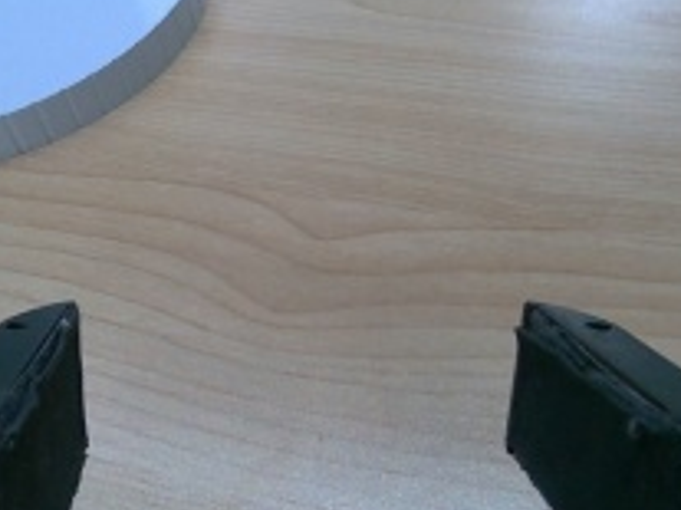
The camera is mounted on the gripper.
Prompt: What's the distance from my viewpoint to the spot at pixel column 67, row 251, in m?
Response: The spot at pixel column 67, row 251 sits about 0.195 metres away.

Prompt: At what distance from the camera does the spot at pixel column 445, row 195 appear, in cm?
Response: Roughly 19.8 centimetres.

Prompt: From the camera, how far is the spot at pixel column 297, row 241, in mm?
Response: Somewhere near 191 millimetres.

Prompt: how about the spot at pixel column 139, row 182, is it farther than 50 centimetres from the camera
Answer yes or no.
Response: No.

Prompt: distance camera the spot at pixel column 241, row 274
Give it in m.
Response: 0.185 metres from the camera.

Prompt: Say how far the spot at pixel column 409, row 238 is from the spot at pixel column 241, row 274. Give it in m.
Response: About 0.044 metres.

